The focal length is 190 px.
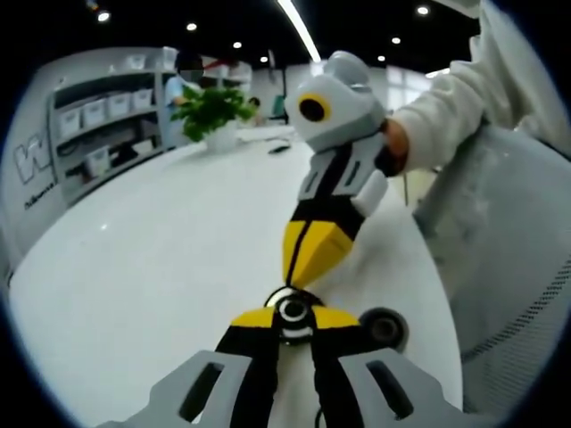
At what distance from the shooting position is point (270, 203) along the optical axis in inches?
11.88

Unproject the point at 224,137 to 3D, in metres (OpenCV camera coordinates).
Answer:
(-0.266, -0.336, 0.694)

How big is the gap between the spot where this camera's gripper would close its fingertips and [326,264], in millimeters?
36

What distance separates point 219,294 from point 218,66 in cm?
393.2

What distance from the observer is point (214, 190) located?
367 mm

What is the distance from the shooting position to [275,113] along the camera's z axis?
1837 mm

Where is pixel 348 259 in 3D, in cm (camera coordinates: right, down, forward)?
(6.2, 4.1, 19.1)

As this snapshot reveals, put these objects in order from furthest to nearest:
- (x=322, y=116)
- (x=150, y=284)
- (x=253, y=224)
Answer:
(x=253, y=224) → (x=150, y=284) → (x=322, y=116)

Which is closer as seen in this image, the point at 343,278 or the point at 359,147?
the point at 359,147

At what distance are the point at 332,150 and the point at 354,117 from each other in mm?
46

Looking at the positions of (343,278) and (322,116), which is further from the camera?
(343,278)

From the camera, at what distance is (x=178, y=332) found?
11.8cm

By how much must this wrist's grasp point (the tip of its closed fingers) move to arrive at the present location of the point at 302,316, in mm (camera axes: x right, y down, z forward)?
(5, 6, 1)

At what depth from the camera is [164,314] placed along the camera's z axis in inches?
5.16

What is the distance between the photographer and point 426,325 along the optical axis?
0.111 m

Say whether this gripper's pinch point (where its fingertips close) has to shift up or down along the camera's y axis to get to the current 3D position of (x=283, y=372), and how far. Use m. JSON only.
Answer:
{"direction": "down", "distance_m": 0.044}

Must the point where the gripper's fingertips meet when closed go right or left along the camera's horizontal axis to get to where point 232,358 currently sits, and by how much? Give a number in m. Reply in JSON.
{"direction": "left", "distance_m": 0.025}

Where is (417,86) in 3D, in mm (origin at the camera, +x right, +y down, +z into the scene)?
(3355, -3479, 3171)

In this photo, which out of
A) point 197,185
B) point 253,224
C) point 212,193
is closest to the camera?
point 253,224

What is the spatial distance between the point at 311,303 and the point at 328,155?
0.130 meters

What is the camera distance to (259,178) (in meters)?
0.405

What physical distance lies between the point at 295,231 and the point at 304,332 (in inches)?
2.90

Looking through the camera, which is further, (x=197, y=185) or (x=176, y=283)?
(x=197, y=185)

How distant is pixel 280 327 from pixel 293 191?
0.258 metres

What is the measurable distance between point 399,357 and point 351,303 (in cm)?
9.8

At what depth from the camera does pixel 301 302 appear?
0.125 meters

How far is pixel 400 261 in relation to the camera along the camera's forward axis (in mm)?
180
